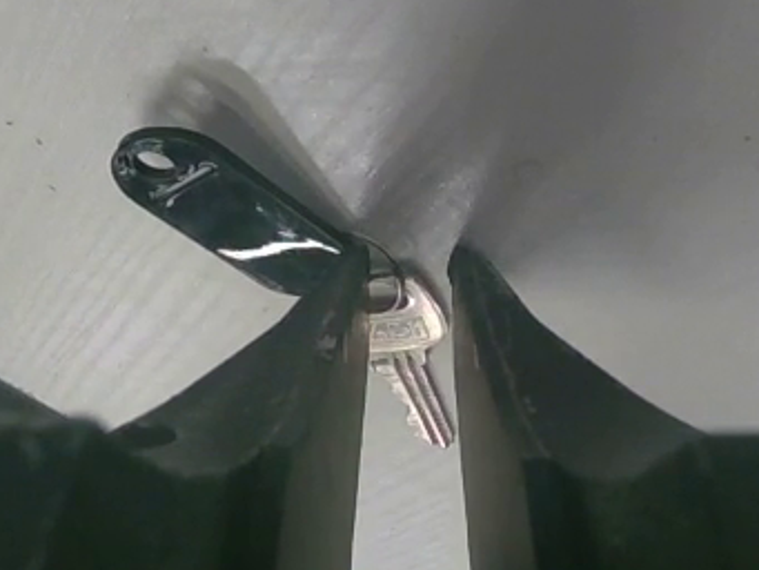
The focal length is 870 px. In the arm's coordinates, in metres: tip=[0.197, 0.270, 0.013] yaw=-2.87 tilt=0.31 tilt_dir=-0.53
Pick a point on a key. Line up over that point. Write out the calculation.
Key: pixel (406, 330)
Spot straight below the gripper: (412, 257)
Gap right in the image ≈ -0.001 m
Gap up in the image ≈ -0.017 m
Image right, in the arm's axes = (cos(yaw), sin(yaw)) = (cos(-2.87), sin(-2.87)) = (-0.963, -0.268)
Image up, in the arm's axes = (-sin(yaw), cos(yaw)) = (0.268, -0.963)
Move = gap right * image right + gap up * image up = -0.001 * (-0.963, -0.268) + (-0.017) * (0.268, -0.963) = (-0.004, 0.017) m
Goal = tip + move = (0.197, 0.270) + (-0.004, 0.017) = (0.193, 0.287) m
Distance to move = sqrt((-0.004)^2 + 0.017^2) = 0.017 m
Lined up before moving (within 0.02 m)? 0.017 < 0.02, so yes
